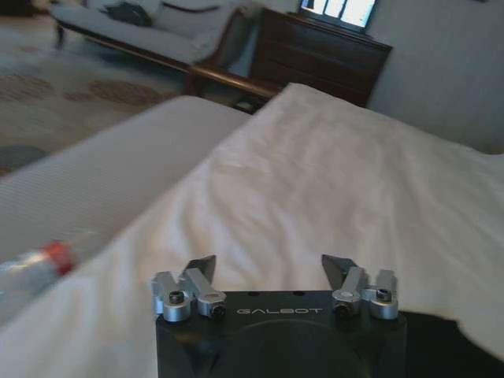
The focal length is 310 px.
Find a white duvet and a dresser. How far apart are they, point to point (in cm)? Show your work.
White duvet: at (320, 175), depth ≈ 72.5 cm
Dresser: at (303, 50), depth ≈ 262.8 cm
Gap in the image plane ≈ 119.2 cm
Depth gap = 262.8 - 72.5 = 190.3 cm
Total distance = √(gap in the image plane² + depth gap²) = √(119.2² + 190.3²) = 224.6 cm
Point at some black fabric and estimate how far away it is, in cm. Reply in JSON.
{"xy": [130, 13], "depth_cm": 295.8}
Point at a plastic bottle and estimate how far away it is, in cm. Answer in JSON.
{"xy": [27, 276], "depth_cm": 46.8}
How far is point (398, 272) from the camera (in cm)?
48.8
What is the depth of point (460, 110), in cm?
289.2
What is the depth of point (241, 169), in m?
0.652
